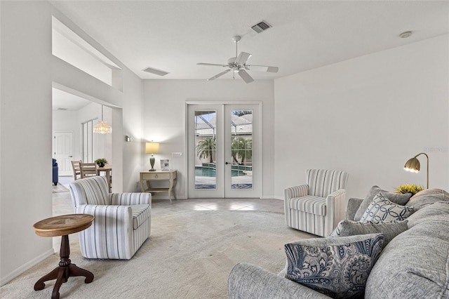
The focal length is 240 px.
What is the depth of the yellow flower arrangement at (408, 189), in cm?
292.0
